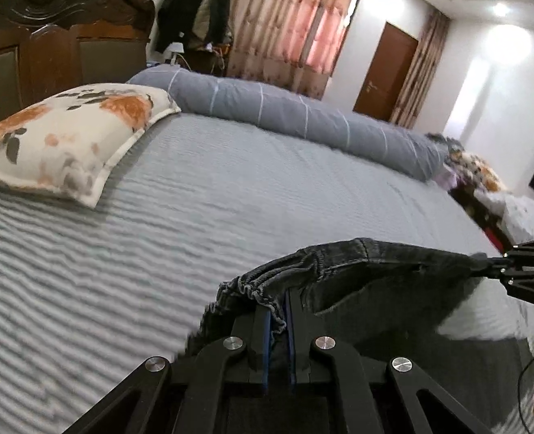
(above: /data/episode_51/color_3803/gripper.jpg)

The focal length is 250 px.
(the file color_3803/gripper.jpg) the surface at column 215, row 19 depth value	62 inches
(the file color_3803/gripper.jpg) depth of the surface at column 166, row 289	10 inches
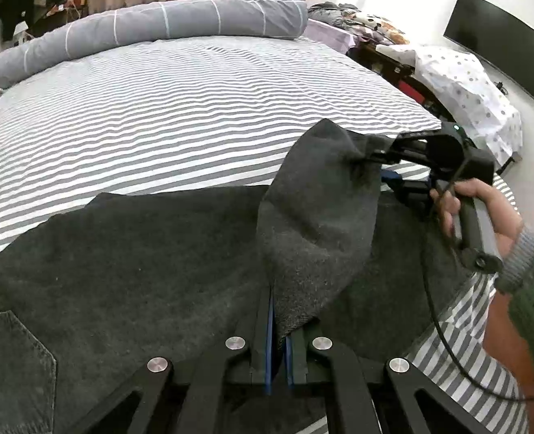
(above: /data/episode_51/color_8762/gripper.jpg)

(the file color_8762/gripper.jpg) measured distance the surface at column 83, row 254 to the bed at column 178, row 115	10 inches
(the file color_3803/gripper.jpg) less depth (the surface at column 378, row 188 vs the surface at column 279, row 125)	the surface at column 378, row 188
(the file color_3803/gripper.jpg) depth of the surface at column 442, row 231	27 inches
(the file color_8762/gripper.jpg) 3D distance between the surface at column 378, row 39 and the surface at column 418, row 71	21 inches
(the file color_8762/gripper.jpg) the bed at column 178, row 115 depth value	13 inches
